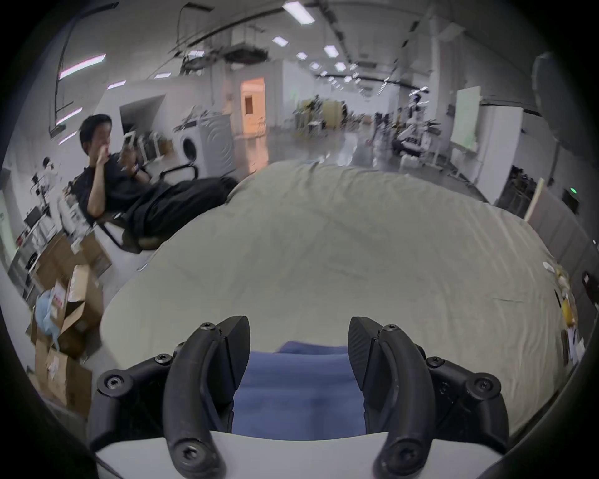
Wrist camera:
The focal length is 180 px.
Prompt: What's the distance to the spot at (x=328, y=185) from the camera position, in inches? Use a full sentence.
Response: The spot at (x=328, y=185) lies at roughly 27.9 inches from the camera.

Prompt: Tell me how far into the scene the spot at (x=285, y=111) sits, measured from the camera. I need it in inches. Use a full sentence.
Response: The z-distance from the camera to the spot at (x=285, y=111) is 214.5 inches.

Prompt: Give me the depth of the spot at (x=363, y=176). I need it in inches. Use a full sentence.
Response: Relative to the camera, the spot at (x=363, y=176) sits at a depth of 32.0 inches.

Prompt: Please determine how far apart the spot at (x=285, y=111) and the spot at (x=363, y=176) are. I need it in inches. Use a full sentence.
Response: Between the spot at (x=285, y=111) and the spot at (x=363, y=176), the distance is 255.5 inches.

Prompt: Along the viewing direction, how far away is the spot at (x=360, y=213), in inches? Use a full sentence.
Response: The camera's distance to the spot at (x=360, y=213) comes out to 21.4 inches.

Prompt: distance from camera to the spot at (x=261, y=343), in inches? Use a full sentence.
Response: Measured from the camera, the spot at (x=261, y=343) is 9.9 inches away.

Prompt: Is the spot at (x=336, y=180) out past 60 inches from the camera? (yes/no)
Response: No

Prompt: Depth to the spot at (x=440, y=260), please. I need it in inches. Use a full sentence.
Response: Seen from the camera, the spot at (x=440, y=260) lies at a depth of 14.8 inches.

